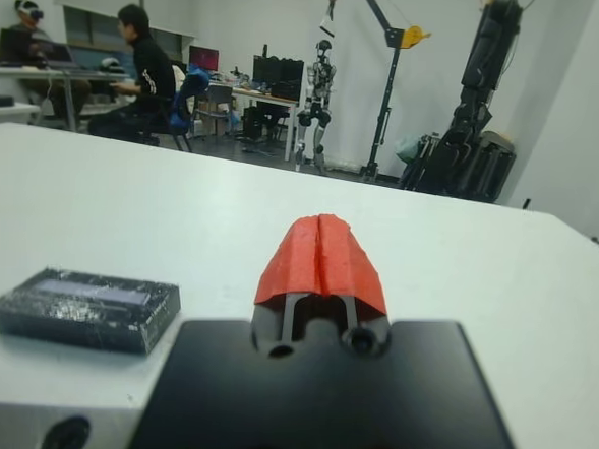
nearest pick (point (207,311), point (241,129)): Point (207,311).
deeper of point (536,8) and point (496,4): Point (536,8).
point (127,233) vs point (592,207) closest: Point (127,233).
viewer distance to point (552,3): 256 cm.
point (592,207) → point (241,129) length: 389 cm.
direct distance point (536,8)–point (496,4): 178 cm.
